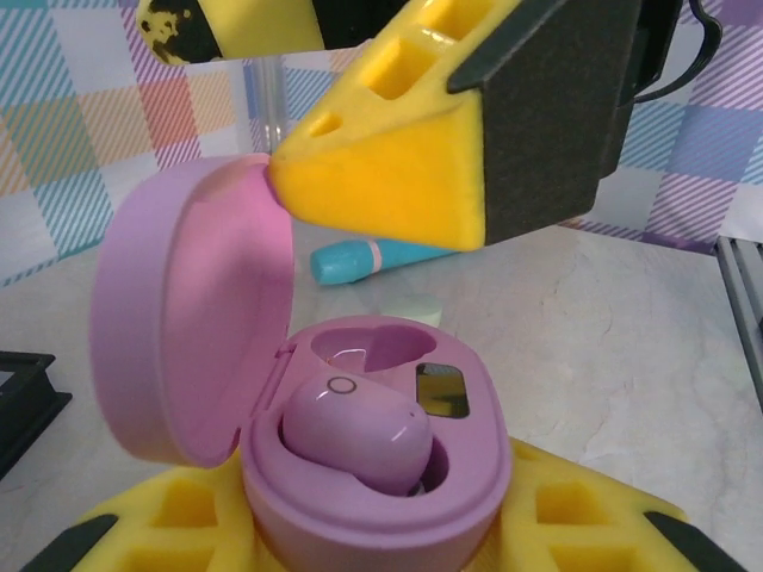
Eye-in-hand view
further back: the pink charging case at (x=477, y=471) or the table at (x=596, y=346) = table
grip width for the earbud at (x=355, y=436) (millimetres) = 12
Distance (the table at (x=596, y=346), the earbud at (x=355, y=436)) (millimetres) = 425
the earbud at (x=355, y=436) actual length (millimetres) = 20
